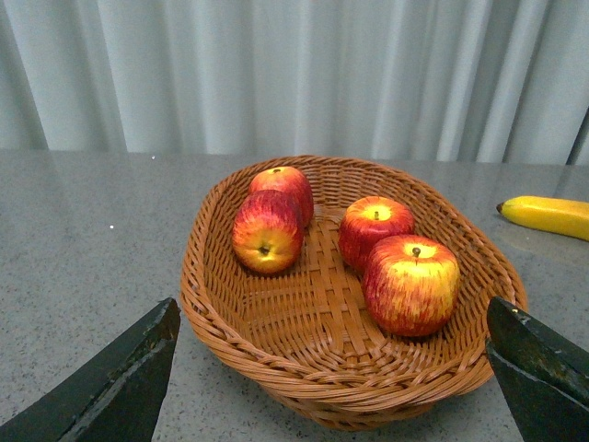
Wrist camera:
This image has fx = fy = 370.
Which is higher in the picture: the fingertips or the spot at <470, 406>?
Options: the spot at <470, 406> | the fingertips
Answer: the fingertips
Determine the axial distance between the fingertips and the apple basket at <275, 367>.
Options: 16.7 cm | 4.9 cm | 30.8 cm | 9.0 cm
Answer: 4.9 cm
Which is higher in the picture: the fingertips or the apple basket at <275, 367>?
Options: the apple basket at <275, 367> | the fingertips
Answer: the fingertips
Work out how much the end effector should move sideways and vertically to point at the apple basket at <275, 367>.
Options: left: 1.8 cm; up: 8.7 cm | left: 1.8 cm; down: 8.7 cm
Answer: left: 1.8 cm; down: 8.7 cm
